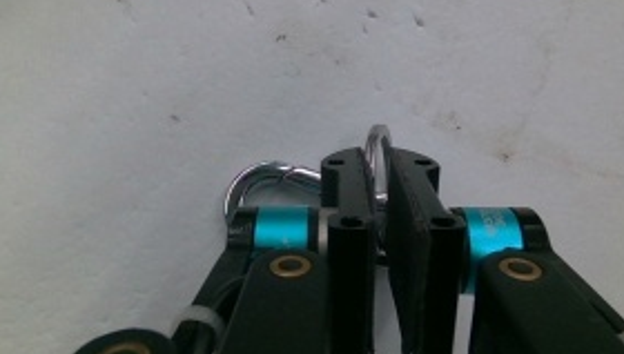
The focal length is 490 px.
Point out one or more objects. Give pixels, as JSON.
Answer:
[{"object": "thin silver metal ring", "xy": [375, 136]}]

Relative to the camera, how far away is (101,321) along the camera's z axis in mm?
116

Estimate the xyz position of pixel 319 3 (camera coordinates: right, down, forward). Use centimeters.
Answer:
(0.2, -5.1, 14.0)

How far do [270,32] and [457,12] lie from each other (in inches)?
2.20

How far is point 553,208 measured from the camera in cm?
12.7

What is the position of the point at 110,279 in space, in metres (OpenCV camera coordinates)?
(-0.049, 0.025, 0.118)

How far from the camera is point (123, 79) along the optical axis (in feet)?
0.431

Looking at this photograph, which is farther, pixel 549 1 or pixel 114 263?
pixel 549 1

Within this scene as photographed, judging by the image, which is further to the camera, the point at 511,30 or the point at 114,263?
the point at 511,30

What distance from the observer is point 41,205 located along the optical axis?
12.2 cm

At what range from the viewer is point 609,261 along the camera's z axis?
12.4cm

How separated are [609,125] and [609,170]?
13 mm

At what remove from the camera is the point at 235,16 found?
0.138 metres

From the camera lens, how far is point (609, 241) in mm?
126

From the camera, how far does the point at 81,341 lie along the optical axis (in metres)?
0.115

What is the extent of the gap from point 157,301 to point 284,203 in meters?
0.038

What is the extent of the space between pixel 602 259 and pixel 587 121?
3.9 centimetres
